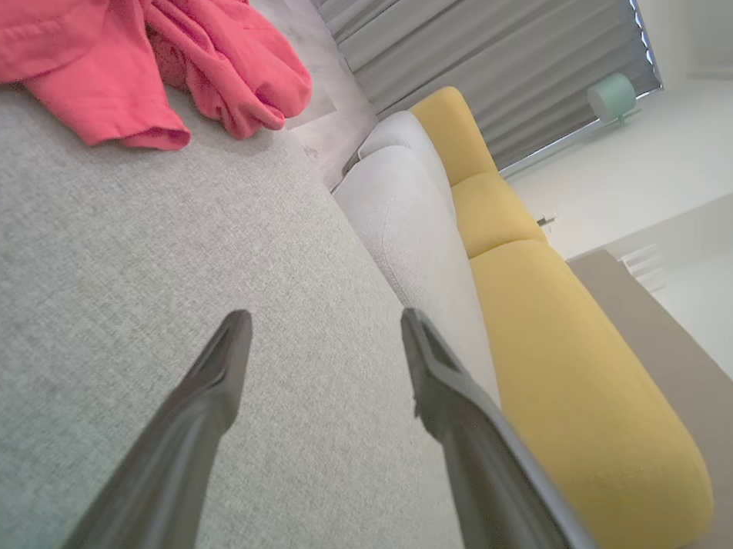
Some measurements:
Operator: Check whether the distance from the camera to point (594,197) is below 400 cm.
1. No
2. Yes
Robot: 2. Yes
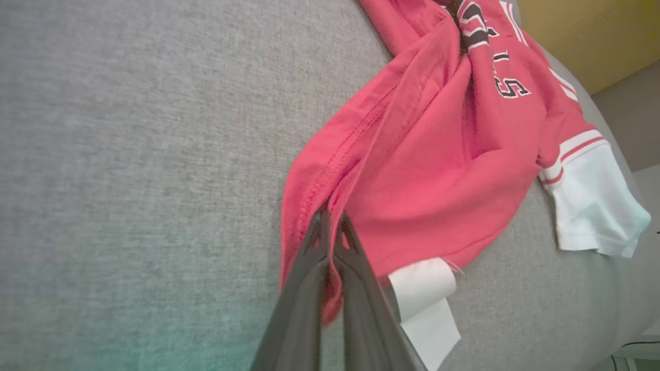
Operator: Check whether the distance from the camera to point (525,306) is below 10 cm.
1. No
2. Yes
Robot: 1. No
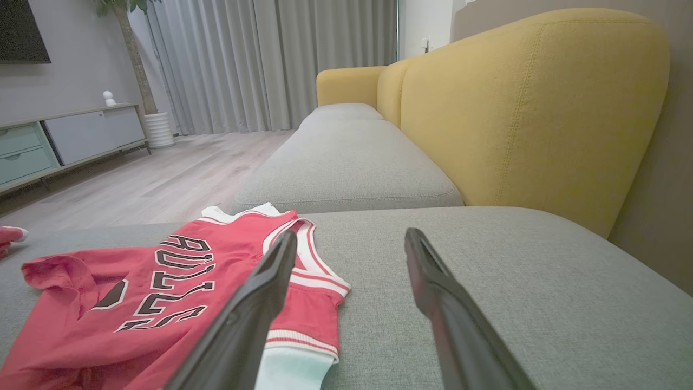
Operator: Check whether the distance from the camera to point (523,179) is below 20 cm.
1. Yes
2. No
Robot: 2. No
